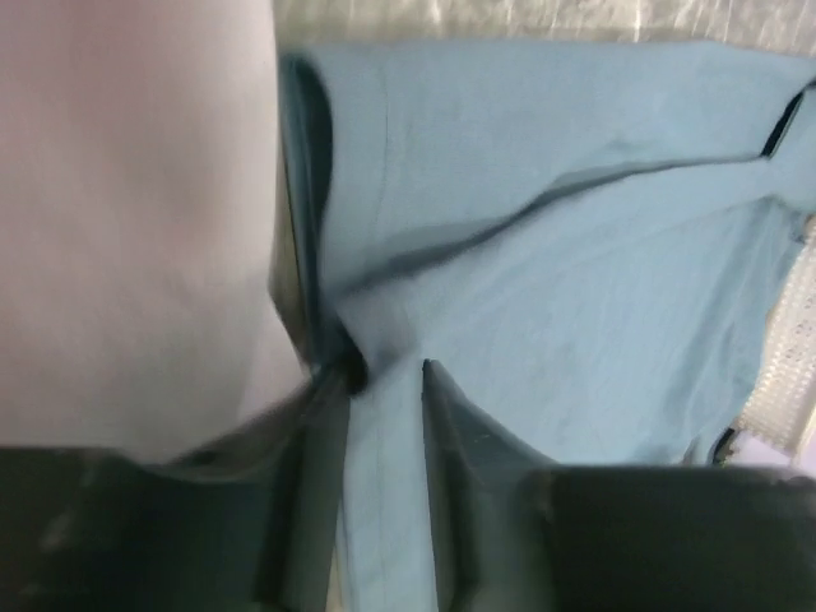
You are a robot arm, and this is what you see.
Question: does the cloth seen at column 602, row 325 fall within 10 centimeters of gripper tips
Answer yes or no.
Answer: No.

